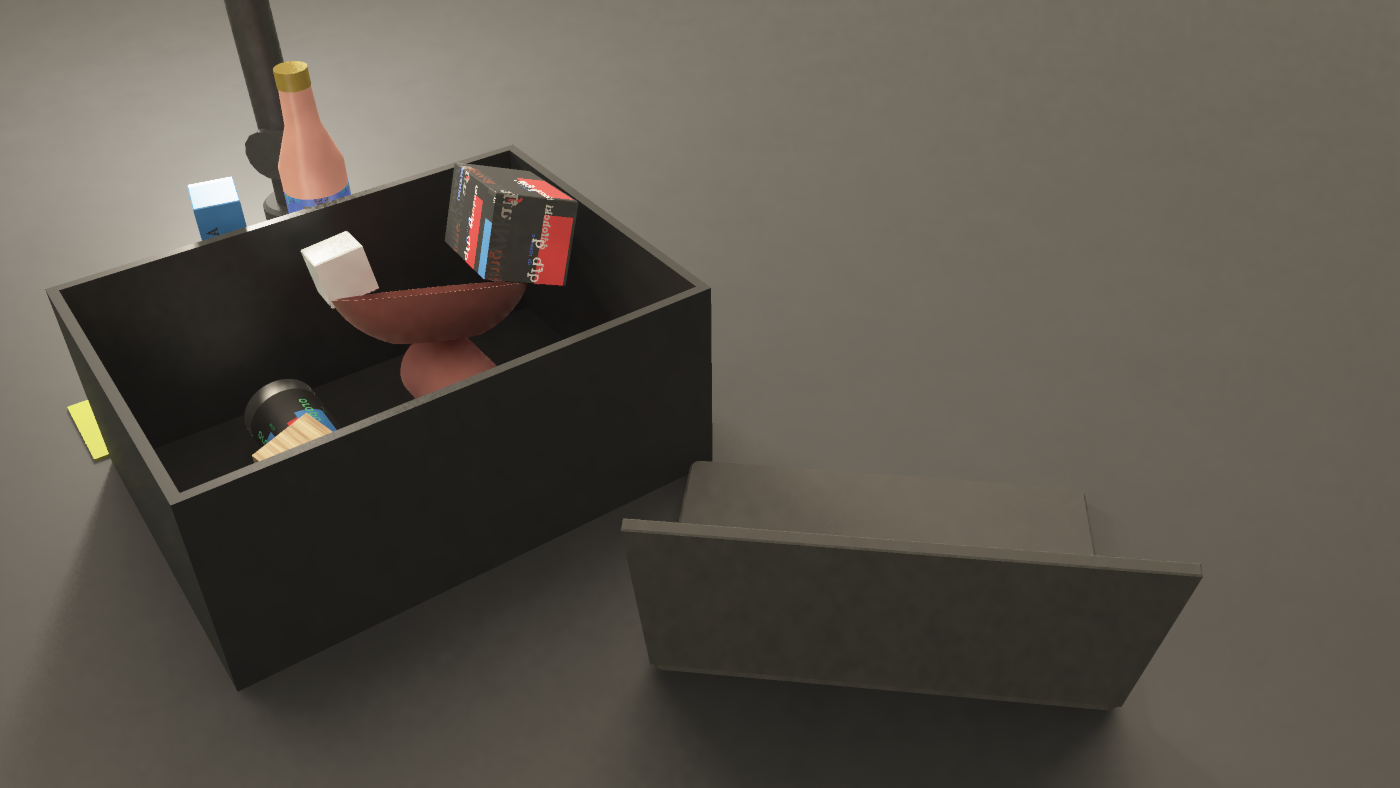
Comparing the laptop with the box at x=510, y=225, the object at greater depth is the box.
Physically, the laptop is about 31.2 cm in length.
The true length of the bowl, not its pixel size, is 12.3 cm.
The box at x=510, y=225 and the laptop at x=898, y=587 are 41.9 cm apart.
